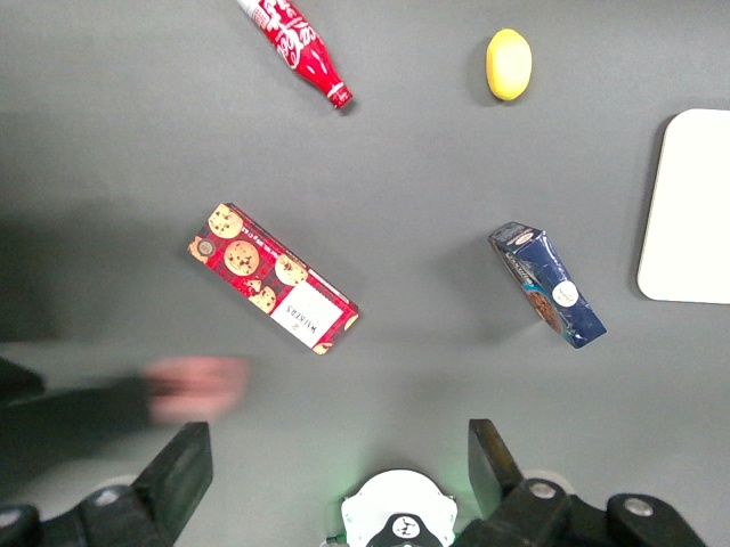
(1) i need the depth for the spot at pixel (698, 192)
Solution: ~0.569 metres
(2) What depth would a depth sensor at the camera report for the spot at pixel (65, 206)?
Solution: ~0.564 metres
(3) Distance of the spot at pixel (581, 68) from the lens?
Solution: ~0.522 metres
(4) How far back from the lens is the spot at pixel (168, 172)?
Solution: ~0.554 metres
(5) please estimate depth for the spot at pixel (152, 195)
Solution: ~0.561 metres
